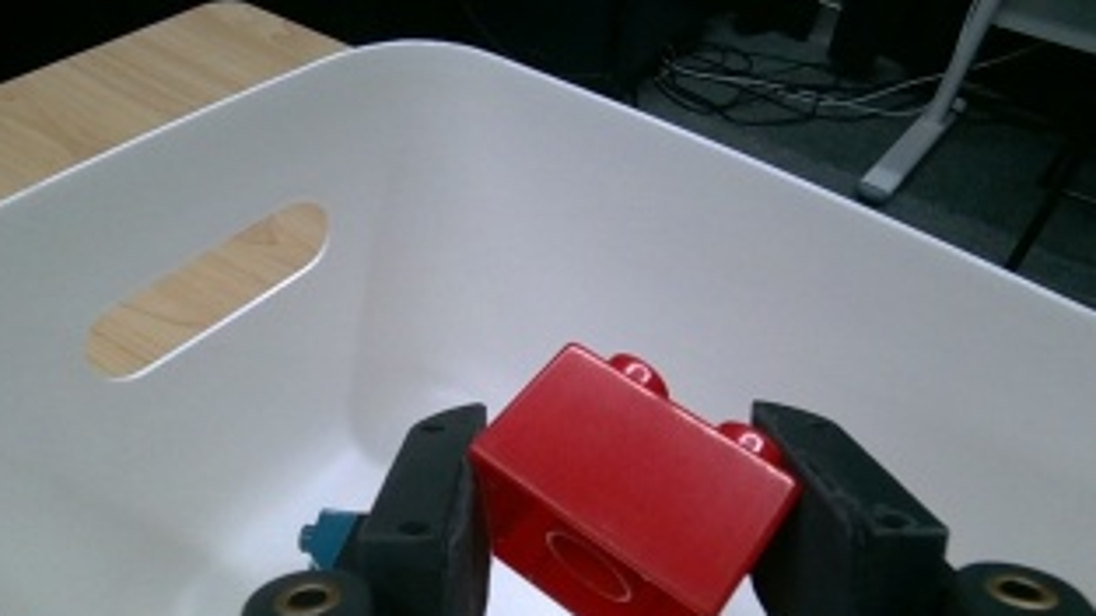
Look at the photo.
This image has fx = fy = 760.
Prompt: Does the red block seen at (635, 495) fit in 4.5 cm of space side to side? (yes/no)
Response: yes

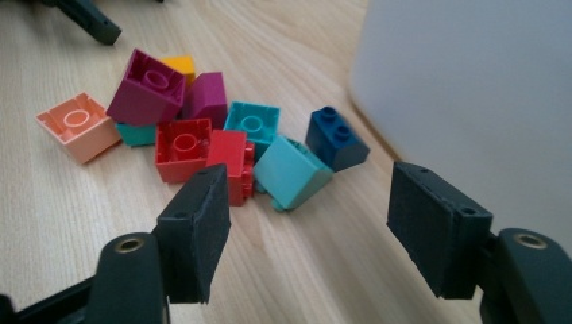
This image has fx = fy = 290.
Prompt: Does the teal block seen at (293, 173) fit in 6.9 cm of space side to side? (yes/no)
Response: yes

